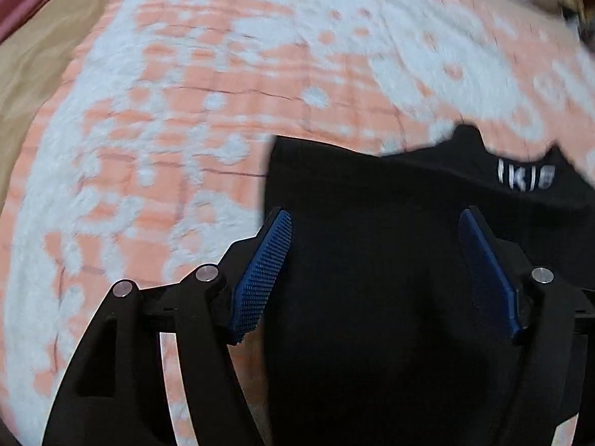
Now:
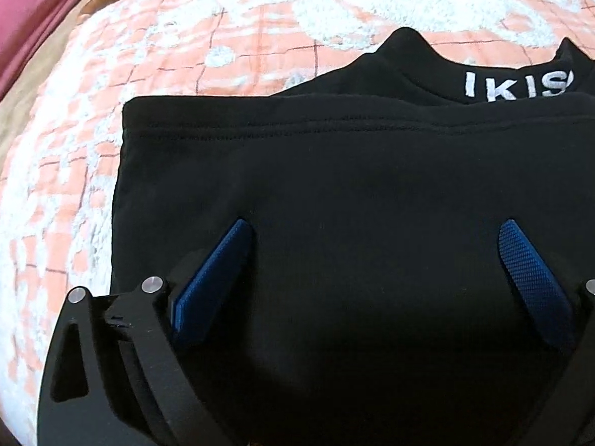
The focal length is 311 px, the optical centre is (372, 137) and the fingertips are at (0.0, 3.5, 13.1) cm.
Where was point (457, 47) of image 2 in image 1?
[485, 132]
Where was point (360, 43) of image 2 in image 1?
[427, 118]
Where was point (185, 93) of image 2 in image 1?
[297, 130]
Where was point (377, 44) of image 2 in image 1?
[439, 124]
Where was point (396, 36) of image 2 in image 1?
[463, 130]
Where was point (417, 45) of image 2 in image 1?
[476, 139]
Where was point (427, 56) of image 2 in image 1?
[480, 147]
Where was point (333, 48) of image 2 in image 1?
[409, 118]
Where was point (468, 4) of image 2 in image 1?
[492, 94]
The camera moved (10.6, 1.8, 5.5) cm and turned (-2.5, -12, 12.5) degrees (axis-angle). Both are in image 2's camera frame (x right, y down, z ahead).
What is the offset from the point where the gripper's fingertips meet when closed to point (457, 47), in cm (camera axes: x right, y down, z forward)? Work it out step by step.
Same point in image 1: (485, 132)
Lens distortion: small
Corrected for the turn = (485, 132) rotated by (2.5, 12, -12.5) degrees = (560, 83)
Disparity in x = 560 - 457 = 103 px
Pixels from centre = 560 - 372 = 188 px
Depth = (focal length * move right - pixels from centre * move ahead) / disparity = (311 * 10.6 - 188 * 5.5) / 103 = (3296.6 - 1034) / 103 = 2262.6 / 103 = 22.0 cm
Right of the camera ≈ 6.3 cm
Down from the camera ≈ -6.8 cm
Offset = (right, down, depth) - fingertips = (6.3, -6.8, 22.0) - (0.0, 3.5, 13.1) = (6.3, -10.3, 8.9) cm
If I closed now, would that point be between the fingertips? no
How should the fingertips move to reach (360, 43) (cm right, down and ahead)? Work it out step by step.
Same point in image 1: (427, 118)
Lens distortion: small
Corrected for the turn = (427, 118) rotated by (2.5, 12, -12.5) degrees = (490, 83)
Disparity in x = 490 - 360 = 130 px
Pixels from centre = 490 - 372 = 118 px
Depth = (focal length * move right - pixels from centre * move ahead) / disparity = (311 * 10.6 - 118 * 5.5) / 130 = (3296.6 - 649) / 130 = 2647.6 / 130 = 20.4 cm
Right of the camera ≈ -0.9 cm
Down from the camera ≈ -6.4 cm
Offset = (right, down, depth) - fingertips = (-0.9, -6.4, 20.4) - (0.0, 3.5, 13.1) = (-0.9, -9.9, 7.3) cm
If I closed now, would that point be between the fingertips? no
